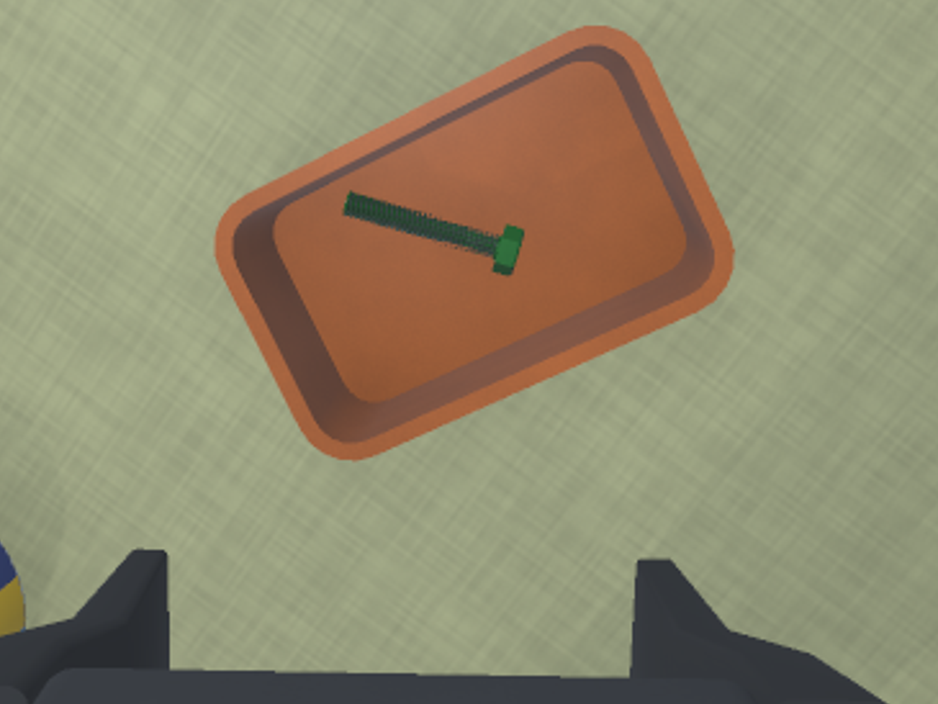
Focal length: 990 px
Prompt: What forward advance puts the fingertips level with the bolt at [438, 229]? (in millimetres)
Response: 144

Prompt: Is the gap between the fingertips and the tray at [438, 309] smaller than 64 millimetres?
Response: No.

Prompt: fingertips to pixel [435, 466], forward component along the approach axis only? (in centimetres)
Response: 15.6

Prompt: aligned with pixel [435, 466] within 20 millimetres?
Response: No.

